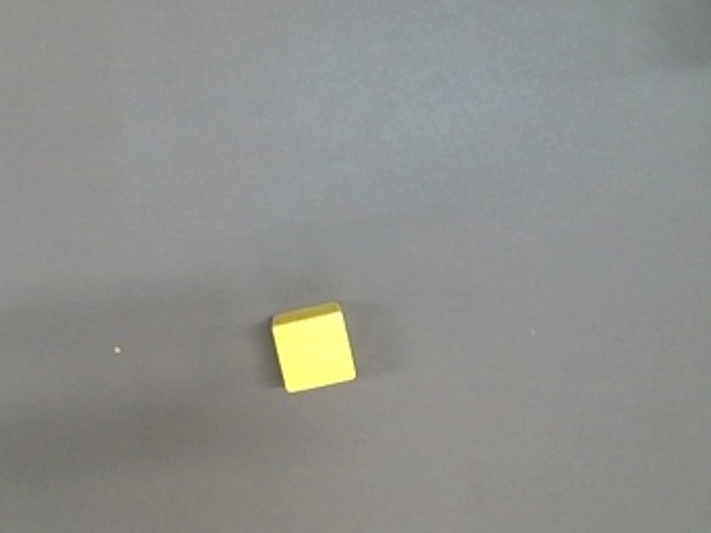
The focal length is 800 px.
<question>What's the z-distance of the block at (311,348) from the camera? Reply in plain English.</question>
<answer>The distance from the camera to the block at (311,348) comes out to 55.7 centimeters.</answer>
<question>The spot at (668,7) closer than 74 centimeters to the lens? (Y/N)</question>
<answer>Y.</answer>
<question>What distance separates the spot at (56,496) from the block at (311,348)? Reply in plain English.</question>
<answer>Taking depth into account, the spot at (56,496) and the block at (311,348) are 24.1 centimeters apart.</answer>
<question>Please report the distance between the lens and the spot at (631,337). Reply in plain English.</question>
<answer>The z-distance from the camera to the spot at (631,337) is 61.8 centimeters.</answer>
